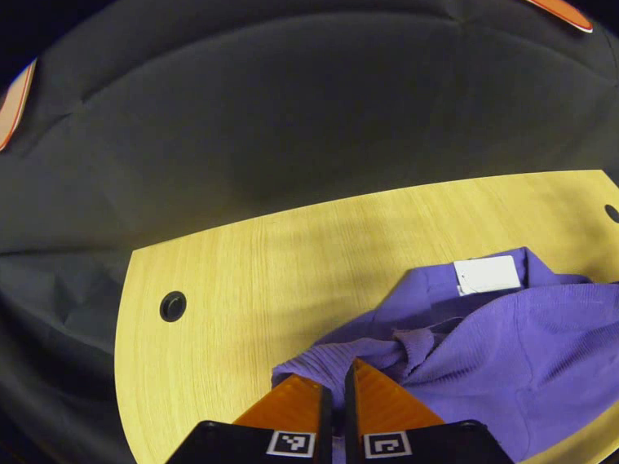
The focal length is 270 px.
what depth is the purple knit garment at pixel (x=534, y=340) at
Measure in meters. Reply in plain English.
The purple knit garment at pixel (x=534, y=340) is at a depth of 0.178 m.
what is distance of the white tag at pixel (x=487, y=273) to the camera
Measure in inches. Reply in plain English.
From the viewpoint of this photo, the white tag at pixel (x=487, y=273) is 10.5 in away.
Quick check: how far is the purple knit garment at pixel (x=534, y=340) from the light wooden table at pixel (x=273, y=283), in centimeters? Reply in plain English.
The straight-line distance between the purple knit garment at pixel (x=534, y=340) and the light wooden table at pixel (x=273, y=283) is 33.7 cm.
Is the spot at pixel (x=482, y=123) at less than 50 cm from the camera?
Yes
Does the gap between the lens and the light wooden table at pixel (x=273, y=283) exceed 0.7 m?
No
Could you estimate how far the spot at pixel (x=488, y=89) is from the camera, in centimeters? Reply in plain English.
From where the picture was taken, the spot at pixel (x=488, y=89) is about 19.3 cm away.
